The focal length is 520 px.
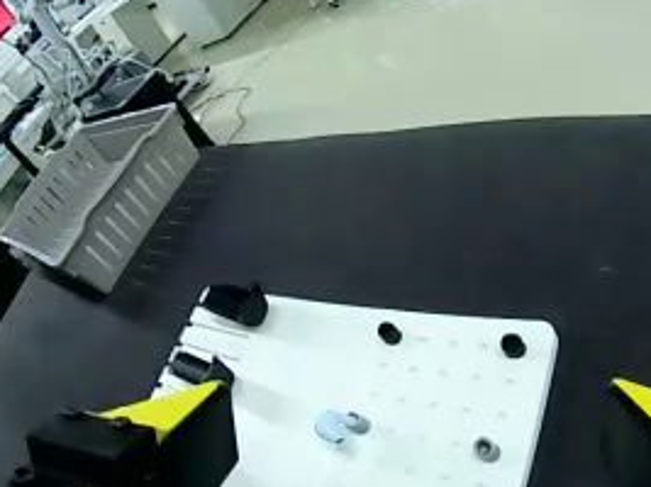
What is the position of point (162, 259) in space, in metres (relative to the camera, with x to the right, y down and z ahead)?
(-0.177, 0.018, 0.539)

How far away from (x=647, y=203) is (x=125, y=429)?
12.31 inches

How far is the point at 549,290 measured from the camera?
28.2 centimetres

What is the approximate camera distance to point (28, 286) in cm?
73.5

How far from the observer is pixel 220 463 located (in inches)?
4.15

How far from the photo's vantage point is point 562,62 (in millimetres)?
1599

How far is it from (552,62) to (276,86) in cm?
145.8

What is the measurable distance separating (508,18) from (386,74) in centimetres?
58.8

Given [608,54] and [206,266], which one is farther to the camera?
[608,54]

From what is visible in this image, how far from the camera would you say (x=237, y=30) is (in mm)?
3776

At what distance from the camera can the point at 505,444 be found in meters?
0.238

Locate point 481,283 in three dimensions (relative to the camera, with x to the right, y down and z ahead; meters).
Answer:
(0.097, 0.026, 0.312)

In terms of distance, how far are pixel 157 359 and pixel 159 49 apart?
4451mm

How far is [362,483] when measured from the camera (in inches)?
10.55

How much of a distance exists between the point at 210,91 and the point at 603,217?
309.3cm

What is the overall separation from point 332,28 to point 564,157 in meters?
2.728

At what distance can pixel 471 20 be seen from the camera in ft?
6.867

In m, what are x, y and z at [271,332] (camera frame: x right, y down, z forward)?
(-0.041, 0.065, 0.377)

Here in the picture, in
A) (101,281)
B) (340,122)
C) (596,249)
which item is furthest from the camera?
(340,122)

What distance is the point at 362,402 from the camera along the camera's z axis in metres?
0.301

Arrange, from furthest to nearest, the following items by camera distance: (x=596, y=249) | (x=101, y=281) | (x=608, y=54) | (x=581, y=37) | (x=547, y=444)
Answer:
(x=581, y=37)
(x=608, y=54)
(x=101, y=281)
(x=596, y=249)
(x=547, y=444)

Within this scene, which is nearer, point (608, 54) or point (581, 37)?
point (608, 54)

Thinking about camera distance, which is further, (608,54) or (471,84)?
(471,84)
